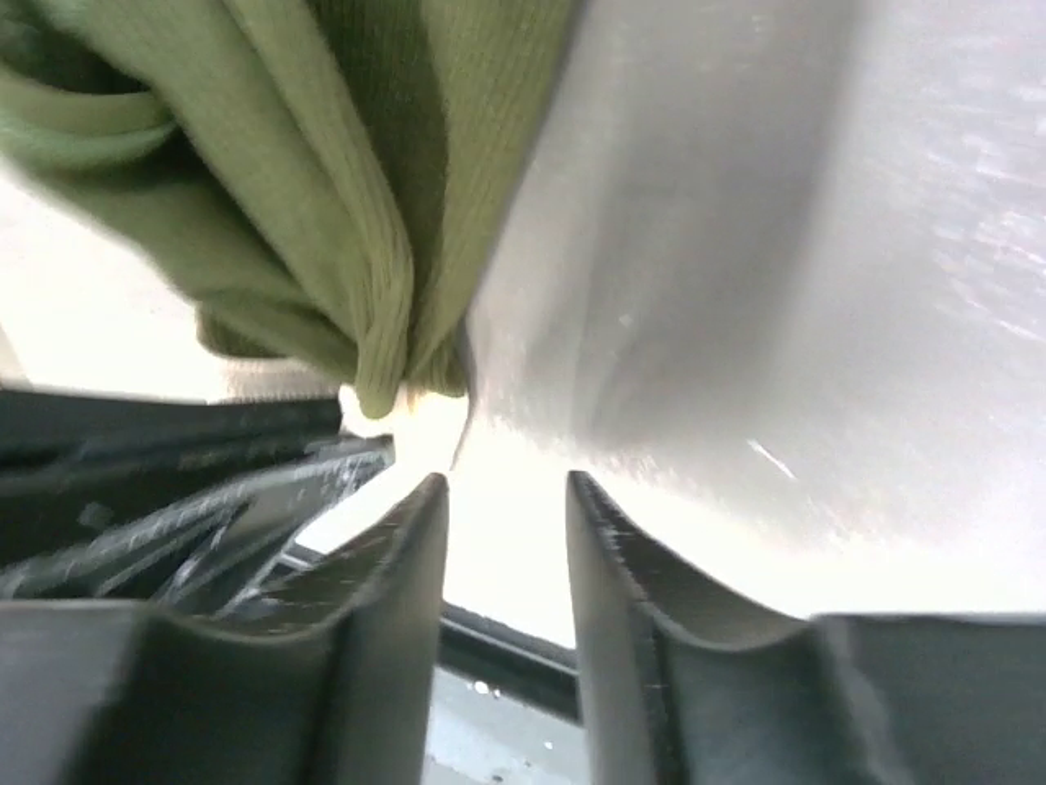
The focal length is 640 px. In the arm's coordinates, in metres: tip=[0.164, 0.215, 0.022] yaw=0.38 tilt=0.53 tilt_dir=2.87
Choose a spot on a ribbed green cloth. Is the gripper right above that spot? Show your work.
Ribbed green cloth: at (311, 159)
Spot straight below the gripper: (536, 445)
Error right in the picture: about -0.040 m
Error up in the picture: about 0.070 m
Picture right, in the arm's axes = (cos(yaw), sin(yaw)) = (cos(0.38), sin(0.38)) = (0.929, 0.371)
Picture up, in the arm's axes = (-sin(yaw), cos(yaw)) = (-0.371, 0.929)
Move = error right * picture right + error up * picture up = -0.040 * (0.929, 0.371) + 0.070 * (-0.371, 0.929) = (-0.063, 0.050) m
New position = tip + move = (0.164, 0.215) + (-0.063, 0.050) = (0.101, 0.265) m
Distance to move = sqrt((-0.063)^2 + 0.050^2) = 0.080 m
Lined up (within 0.02 m)? 0.080 >= 0.02, so no
